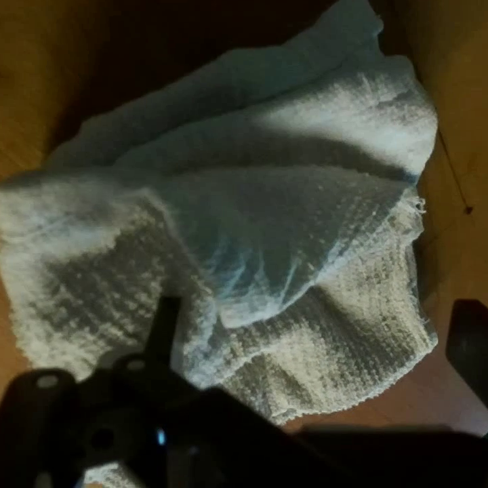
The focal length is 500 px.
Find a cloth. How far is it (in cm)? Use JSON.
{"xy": [261, 231], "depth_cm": 15.5}
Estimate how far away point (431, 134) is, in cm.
17.4
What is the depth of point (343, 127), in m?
0.163
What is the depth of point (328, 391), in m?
0.238
